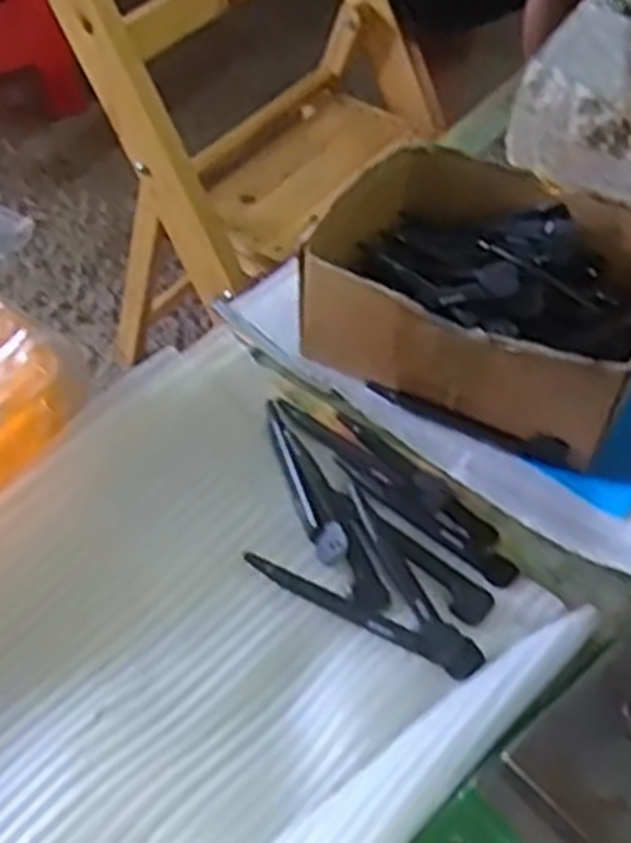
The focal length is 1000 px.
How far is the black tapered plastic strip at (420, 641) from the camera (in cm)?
42.5
